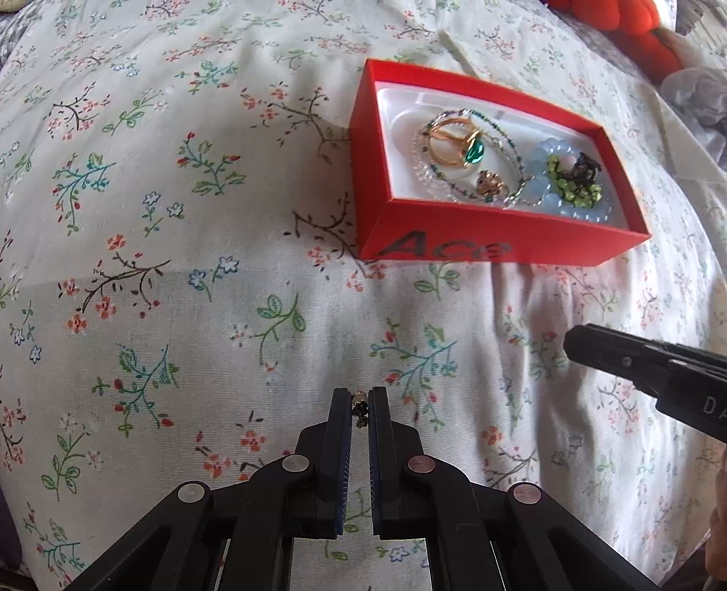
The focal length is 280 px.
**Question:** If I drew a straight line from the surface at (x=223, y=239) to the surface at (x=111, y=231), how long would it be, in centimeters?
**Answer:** Roughly 6.4 cm.

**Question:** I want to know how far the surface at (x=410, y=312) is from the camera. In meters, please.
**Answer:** Close to 0.162 m.

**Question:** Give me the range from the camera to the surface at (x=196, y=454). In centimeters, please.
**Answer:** 11.6 cm.

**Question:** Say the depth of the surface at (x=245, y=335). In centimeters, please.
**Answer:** Estimated at 13.7 cm.

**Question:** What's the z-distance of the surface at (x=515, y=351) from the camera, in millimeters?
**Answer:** Roughly 174 mm.

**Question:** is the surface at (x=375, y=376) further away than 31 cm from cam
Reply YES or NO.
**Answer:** NO

